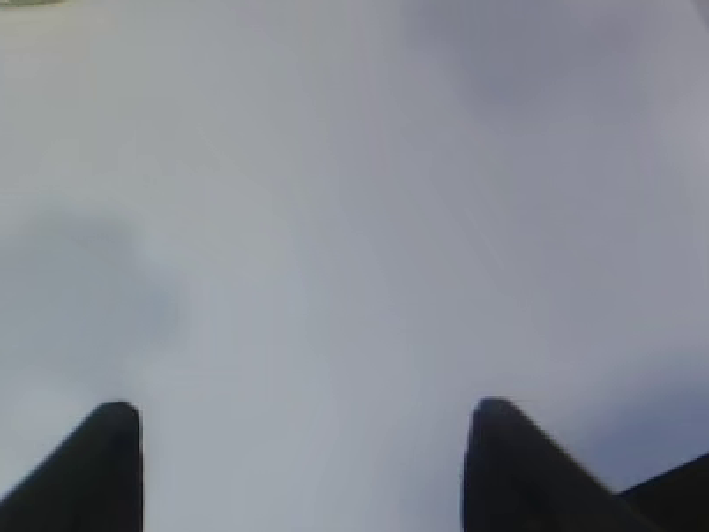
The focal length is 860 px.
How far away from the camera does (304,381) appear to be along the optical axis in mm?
325

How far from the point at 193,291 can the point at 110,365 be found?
41mm

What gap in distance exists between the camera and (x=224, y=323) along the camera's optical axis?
1.057ft

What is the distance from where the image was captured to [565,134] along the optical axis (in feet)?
1.123

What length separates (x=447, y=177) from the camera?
336 mm

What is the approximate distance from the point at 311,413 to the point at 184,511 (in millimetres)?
58

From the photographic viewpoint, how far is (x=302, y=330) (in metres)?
0.326

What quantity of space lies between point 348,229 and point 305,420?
2.88 inches

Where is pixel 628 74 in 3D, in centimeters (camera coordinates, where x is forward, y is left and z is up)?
(34.7, -10.6, 7.5)

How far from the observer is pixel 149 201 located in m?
0.320

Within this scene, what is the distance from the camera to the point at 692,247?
0.347 m

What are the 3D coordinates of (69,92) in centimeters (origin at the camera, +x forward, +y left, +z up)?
(31.8, 10.7, 6.5)

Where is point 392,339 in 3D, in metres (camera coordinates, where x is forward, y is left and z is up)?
(0.330, -0.014, -0.028)

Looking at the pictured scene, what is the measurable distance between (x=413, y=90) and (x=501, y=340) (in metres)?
0.101

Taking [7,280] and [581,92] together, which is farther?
[581,92]

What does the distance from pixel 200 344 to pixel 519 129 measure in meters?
0.148

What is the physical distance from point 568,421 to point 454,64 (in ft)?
0.469

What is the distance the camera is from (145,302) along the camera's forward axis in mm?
319

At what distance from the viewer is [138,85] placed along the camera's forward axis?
322mm

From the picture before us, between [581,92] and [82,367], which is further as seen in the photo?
[581,92]
